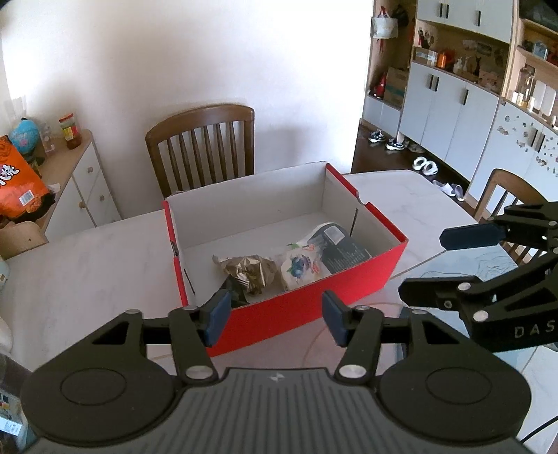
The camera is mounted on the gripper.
which nearer the spot at pixel [381, 20] or the red box at [307, 307]:
The red box at [307, 307].
range the table at [87, 251] to the red box at [307, 307]:
43.4 cm.
true distance the spot at pixel [381, 20] to the spot at pixel [108, 116]:
278.4 cm.
depth to the spot at pixel [108, 116]:
81.5 cm.
